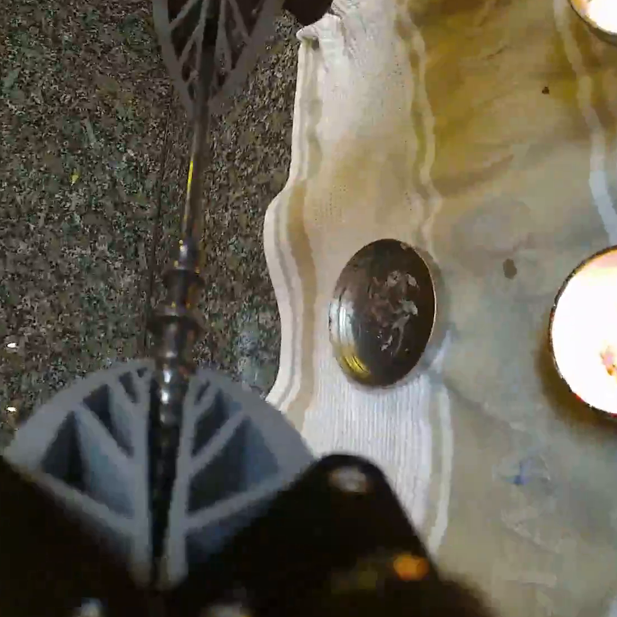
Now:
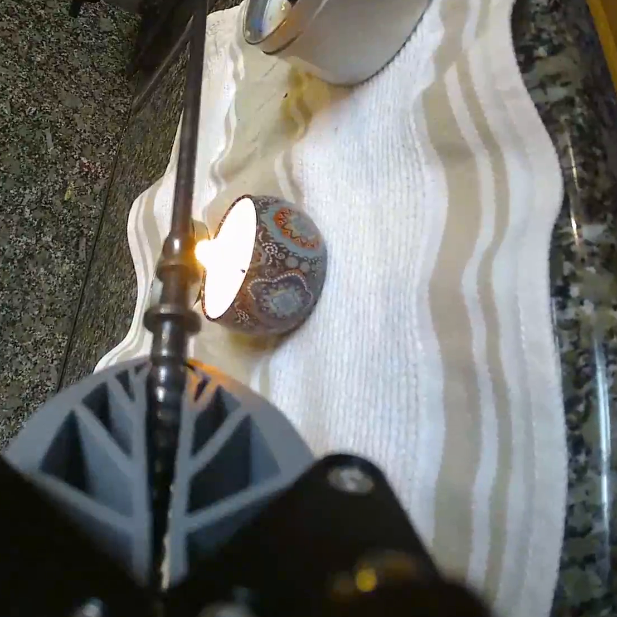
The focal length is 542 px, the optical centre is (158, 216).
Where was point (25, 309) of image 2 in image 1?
[89, 332]
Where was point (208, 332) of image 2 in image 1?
[496, 402]
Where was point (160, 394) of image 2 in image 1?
on the gripper
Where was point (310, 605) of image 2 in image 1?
on the gripper
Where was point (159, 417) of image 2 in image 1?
on the gripper
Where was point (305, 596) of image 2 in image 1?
on the gripper
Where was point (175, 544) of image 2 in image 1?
on the gripper
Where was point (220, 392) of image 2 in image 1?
on the gripper
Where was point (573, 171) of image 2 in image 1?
out of view
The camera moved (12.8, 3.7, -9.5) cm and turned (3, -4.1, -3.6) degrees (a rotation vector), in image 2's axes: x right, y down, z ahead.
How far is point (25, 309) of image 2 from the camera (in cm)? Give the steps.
In image 1: (89, 332)
Lens distortion: small
Without the rotation = (89, 332) rotated by (-3, 4.1, 3.6) degrees = (119, 358)
Disparity in x = 119 - 25 = 94 px
Pixels from centre = 119 - 158 = -39 px
Depth = (focal length × move right - pixels from centre × move ahead) / disparity = (542 × 12.8 - (-39) × (-9.5)) / 94 = (6937.6 - 370.5) / 94 = 6567.1 / 94 = 69.9 cm
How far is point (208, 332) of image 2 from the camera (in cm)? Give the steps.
In image 1: (496, 402)
Lens distortion: too large to triangulate
Depth ≈ 29.9 cm
